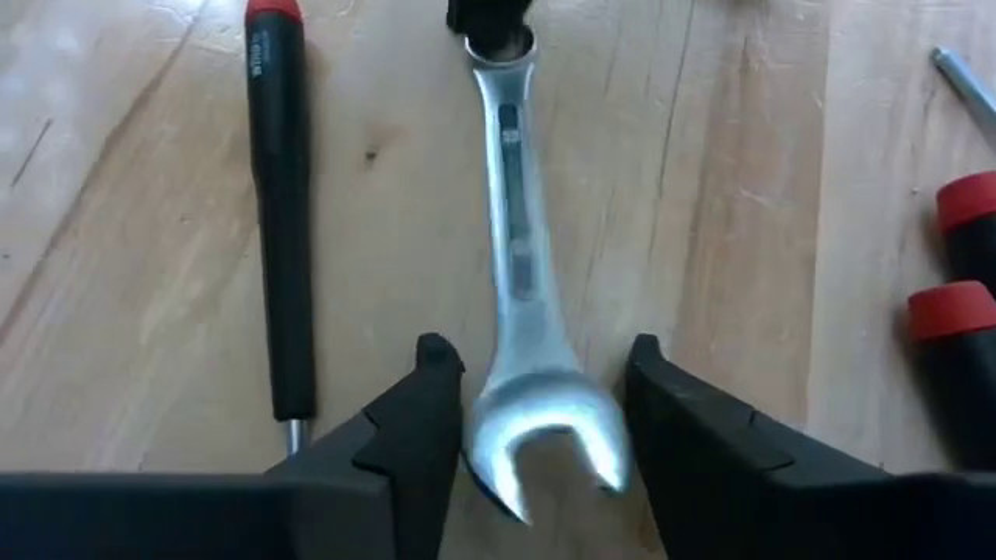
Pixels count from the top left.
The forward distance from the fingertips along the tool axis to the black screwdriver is 11 mm.
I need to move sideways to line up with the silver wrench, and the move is 8 mm left.
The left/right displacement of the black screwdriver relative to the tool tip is 58 mm left.
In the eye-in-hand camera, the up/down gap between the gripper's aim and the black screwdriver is 31 mm up.
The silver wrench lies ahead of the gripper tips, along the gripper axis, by 12 mm.
